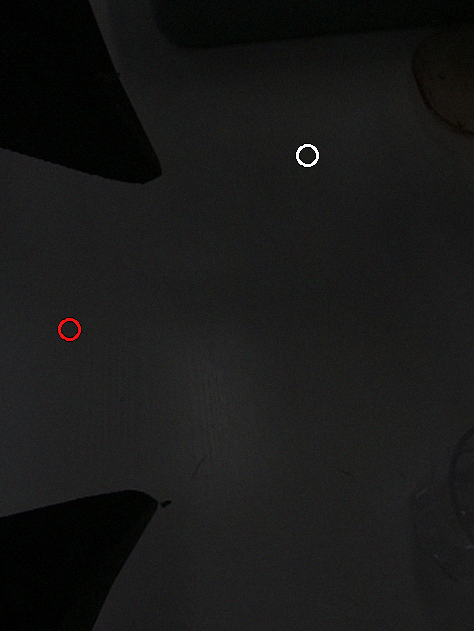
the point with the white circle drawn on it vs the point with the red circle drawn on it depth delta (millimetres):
86
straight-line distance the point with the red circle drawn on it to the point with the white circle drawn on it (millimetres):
254
